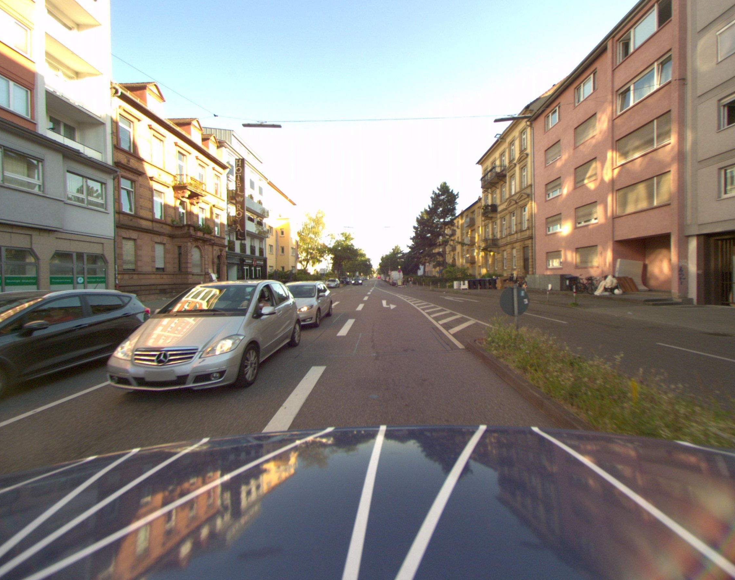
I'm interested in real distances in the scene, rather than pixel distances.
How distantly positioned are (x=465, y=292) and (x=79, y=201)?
2681 cm

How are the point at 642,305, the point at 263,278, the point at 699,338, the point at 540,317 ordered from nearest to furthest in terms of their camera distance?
1. the point at 699,338
2. the point at 540,317
3. the point at 642,305
4. the point at 263,278

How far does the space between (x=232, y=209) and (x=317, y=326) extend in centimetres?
2834

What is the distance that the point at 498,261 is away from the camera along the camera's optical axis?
3395cm

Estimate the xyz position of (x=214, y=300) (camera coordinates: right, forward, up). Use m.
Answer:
(-2.61, 5.26, -0.18)

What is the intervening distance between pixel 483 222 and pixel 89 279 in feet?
127

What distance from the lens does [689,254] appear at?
12.6 metres

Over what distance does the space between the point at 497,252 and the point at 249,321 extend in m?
33.9

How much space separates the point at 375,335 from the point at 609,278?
51.2 ft

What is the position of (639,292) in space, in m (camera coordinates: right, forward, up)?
(15.09, 15.51, -0.16)

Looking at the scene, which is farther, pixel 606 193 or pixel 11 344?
pixel 606 193

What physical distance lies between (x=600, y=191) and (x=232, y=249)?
3275cm

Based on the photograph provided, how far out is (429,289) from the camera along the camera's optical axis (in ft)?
110

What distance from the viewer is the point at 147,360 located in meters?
3.94

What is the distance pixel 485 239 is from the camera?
114ft

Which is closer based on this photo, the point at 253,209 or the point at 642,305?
the point at 642,305

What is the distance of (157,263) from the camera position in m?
22.1

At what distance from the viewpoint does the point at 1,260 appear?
43.1 feet

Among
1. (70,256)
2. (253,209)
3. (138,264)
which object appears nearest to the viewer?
(70,256)

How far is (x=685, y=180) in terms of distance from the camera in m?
12.5

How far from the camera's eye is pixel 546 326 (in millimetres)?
9559

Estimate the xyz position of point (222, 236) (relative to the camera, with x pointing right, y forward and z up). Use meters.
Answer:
(-14.53, 30.42, 5.42)

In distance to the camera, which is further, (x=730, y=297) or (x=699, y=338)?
(x=730, y=297)
